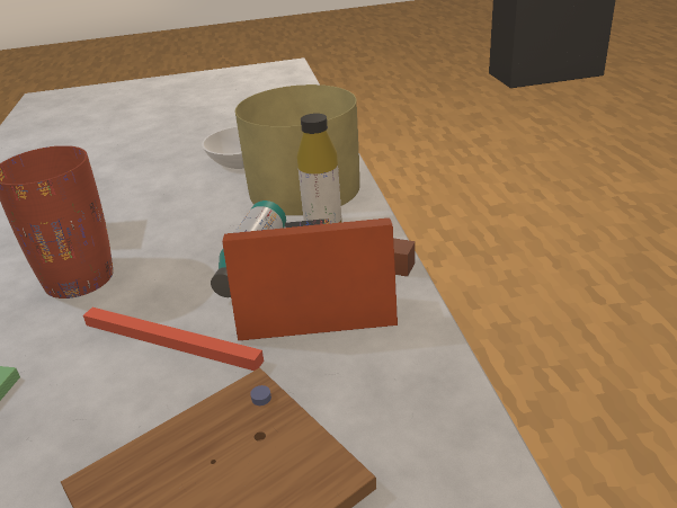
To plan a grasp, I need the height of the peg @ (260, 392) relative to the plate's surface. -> 0.7cm.
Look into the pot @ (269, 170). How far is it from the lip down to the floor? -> 11.8cm.
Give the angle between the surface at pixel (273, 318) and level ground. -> 80°.
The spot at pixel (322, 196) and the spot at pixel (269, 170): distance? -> 9.6cm.
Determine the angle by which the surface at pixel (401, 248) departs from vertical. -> 88°.
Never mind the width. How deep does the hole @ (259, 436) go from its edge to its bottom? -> 0.9cm.
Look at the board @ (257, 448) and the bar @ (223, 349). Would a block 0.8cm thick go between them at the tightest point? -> Yes.
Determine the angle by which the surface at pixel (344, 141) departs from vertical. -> 0°.
